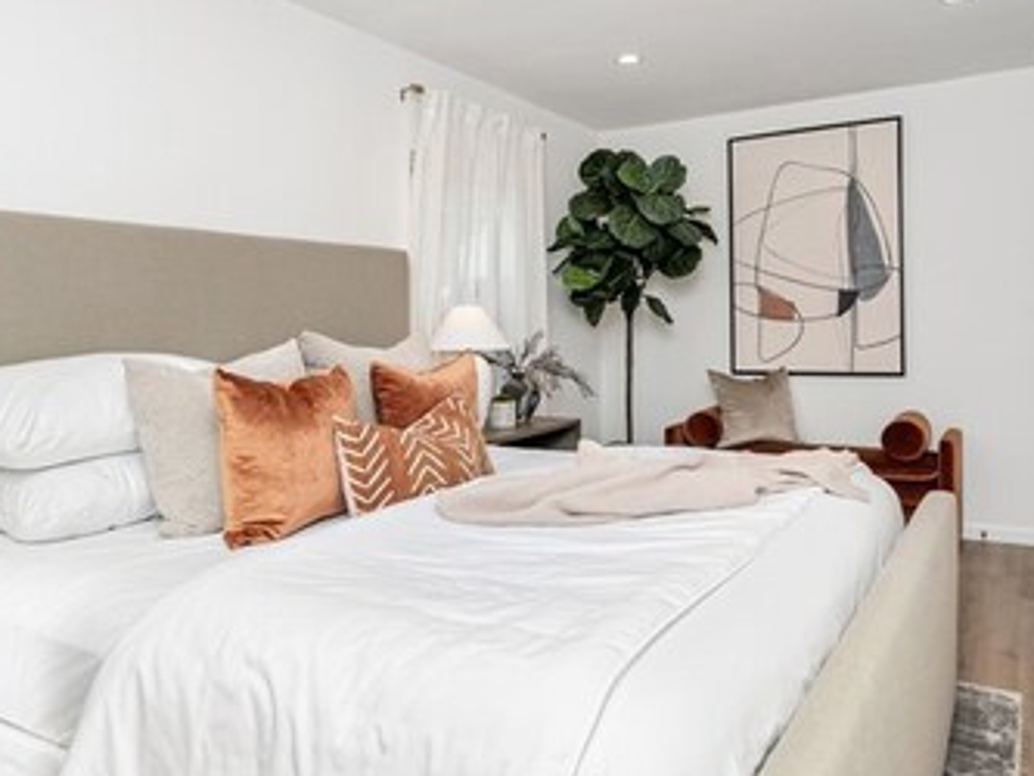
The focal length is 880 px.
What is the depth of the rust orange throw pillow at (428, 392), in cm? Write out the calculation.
Edge pixels: (371, 396), (479, 387)
Physical size: about 33.9 cm
Size in pixels = sqrt((479 - 371)^2 + (396 - 387)^2) = 108 px
Depth = focal length * physical size / size in pixels = 880 * 33.9 / 108 = 276.2 cm
